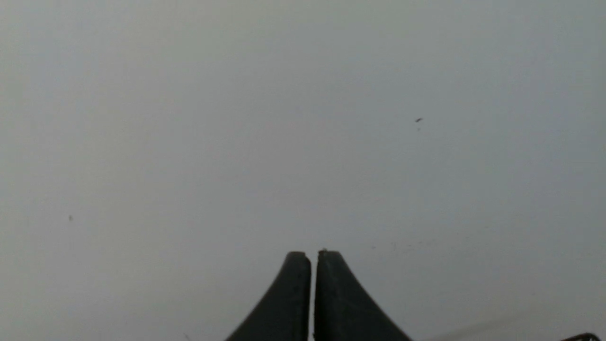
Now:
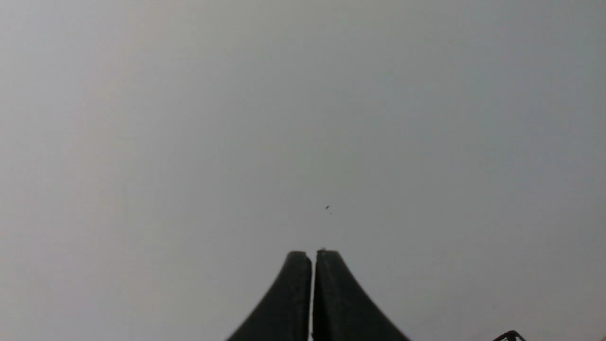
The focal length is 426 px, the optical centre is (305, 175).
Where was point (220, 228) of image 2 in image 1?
[285, 87]
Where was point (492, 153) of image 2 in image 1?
out of view
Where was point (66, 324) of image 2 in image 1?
[34, 150]
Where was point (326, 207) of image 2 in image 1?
[421, 111]
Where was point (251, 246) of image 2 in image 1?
[313, 128]
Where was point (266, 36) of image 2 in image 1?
out of view
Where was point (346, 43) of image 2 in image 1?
out of view
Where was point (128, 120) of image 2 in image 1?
out of view
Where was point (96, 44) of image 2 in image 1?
out of view
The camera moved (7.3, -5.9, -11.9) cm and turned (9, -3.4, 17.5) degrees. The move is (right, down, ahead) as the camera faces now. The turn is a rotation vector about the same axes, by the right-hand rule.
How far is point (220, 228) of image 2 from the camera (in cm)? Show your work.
Same point in image 1: (285, 87)
Lens distortion: small
Without the rotation = (285, 87) rotated by (-9, 3.4, -17.5) degrees = (295, 160)
Shift in x = 295 - 220 = 75 px
Pixels from centre = 295 - 305 = -10 px
Depth = (focal length * move right - pixels from centre * move ahead) / shift = (426 * 7.3 - (-10) * (-11.9)) / 75 = (3109.8 - 119) / 75 = 2990.8 / 75 = 39.9 cm
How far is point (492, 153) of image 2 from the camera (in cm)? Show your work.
Same point in image 1: out of view, so can't triangulate
Depth ≈ 48.5 cm
